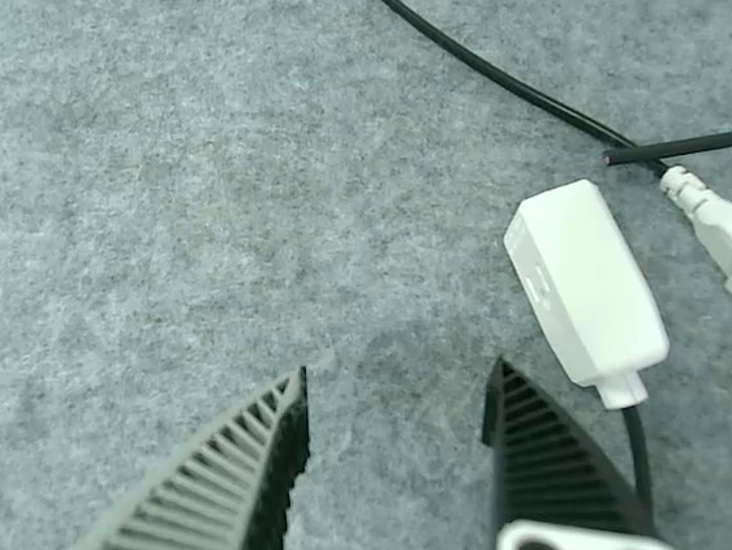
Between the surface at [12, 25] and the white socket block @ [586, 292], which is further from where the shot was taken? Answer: The surface at [12, 25] lies farther out.
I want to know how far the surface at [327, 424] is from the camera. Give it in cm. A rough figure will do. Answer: Roughly 17 cm.
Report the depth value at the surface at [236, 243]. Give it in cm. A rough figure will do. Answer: Approximately 19 cm.
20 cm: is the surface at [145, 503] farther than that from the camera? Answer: no
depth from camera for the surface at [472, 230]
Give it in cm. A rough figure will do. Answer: That's 18 cm.
